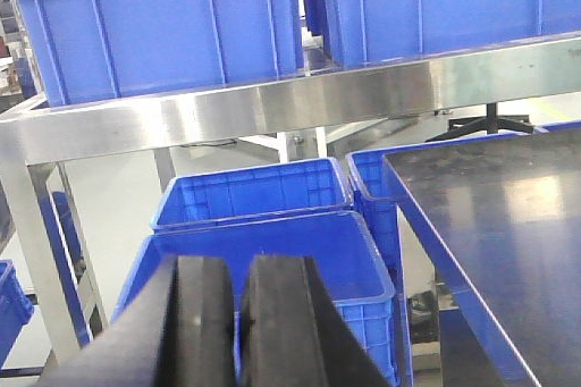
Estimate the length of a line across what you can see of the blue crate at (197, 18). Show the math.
Actual size ≈ 31.6 cm
Edge pixels: (33, 47), (296, 2)
Size in pixels = √((296 − 33)² + (47 − 2)²) = 267 px
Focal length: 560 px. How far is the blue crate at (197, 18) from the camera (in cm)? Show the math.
Distance from the camera = focal length × actual size / size in pixels = 560 × 31.6 / 267 = 66.3 cm
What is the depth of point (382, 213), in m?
1.13
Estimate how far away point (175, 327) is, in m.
0.09
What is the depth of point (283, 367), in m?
0.08
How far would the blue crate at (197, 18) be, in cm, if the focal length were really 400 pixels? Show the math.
Distance from the camera = focal length × actual size / size in pixels = 400 × 31.6 / 267 = 47.3 cm
